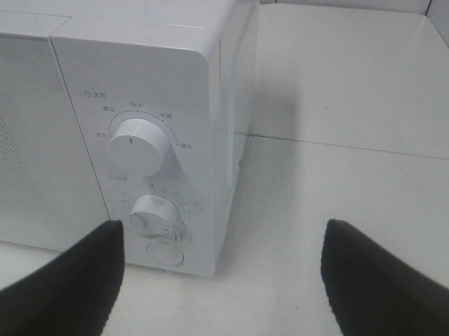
When the gripper slides sideways to push the round button seen at x=163, y=252, which side of the gripper leads, left or right, from the camera's view?
=> left
Does the knob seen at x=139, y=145 lie within pixel columns 0 to width / 2?
=> yes
To push the knob out of the shot without it ever being centred, should the camera turn left or right?
=> right
If the camera moved only as far as the knob is away, would it still fall short of the round button seen at x=163, y=252?
=> yes
If the gripper ignored the item closer to the image's top edge, which of the round button seen at x=163, y=252 or the knob would it pick?
=> the round button
